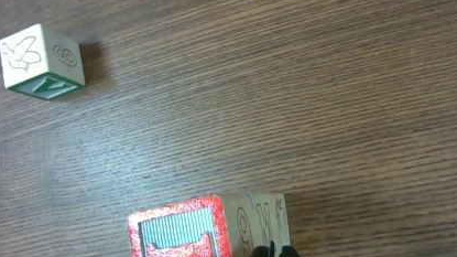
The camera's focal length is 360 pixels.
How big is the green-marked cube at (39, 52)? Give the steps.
True span ≈ 4.4 cm
Edges: (35, 26), (47, 99)
Apparent span = √((47 - 35)² + (99 - 26)²) = 74 px
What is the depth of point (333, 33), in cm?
19.4
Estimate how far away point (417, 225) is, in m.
0.17
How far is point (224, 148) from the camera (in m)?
0.20
